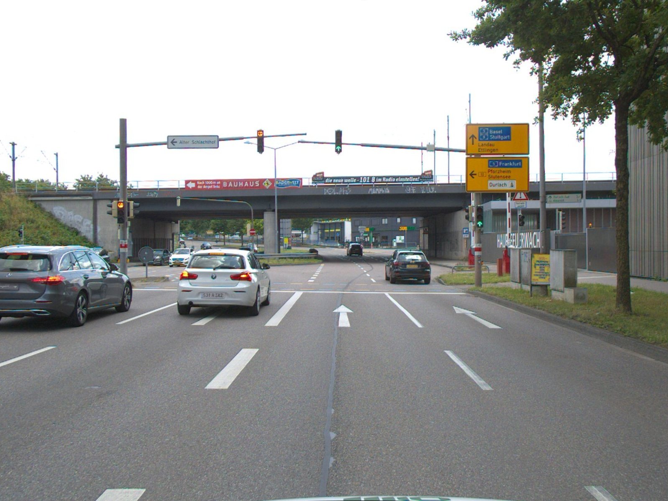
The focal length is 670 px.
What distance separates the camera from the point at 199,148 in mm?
26625

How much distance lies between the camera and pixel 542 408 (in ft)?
21.1

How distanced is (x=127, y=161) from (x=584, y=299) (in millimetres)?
17969

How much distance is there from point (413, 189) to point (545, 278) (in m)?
46.7

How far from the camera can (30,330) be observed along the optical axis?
1228 centimetres

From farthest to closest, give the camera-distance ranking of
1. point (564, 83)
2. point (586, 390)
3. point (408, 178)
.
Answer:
point (408, 178)
point (564, 83)
point (586, 390)

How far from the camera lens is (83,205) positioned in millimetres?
70443

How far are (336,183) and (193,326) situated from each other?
179ft

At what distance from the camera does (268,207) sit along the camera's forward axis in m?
70.0

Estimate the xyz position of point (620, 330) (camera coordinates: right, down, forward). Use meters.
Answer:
(4.99, 1.32, 11.56)

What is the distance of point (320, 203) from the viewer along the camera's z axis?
69346mm

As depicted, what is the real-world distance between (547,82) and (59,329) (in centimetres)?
1130

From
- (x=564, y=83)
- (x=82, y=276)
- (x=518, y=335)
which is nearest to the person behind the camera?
(x=518, y=335)

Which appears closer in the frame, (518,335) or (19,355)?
(19,355)

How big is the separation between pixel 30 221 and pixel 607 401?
225 ft

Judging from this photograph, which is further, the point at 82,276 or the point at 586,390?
the point at 82,276

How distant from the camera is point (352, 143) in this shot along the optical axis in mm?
26781

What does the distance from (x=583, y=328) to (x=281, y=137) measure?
54.6 ft

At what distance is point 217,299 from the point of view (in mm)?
14374

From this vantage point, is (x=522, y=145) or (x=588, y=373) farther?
(x=522, y=145)

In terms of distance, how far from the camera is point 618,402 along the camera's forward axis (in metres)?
6.76

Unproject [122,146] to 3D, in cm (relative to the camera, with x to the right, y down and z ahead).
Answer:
(-823, -386, 2658)

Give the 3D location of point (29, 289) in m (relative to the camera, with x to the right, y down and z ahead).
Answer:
(-5.28, 0.63, 11.91)
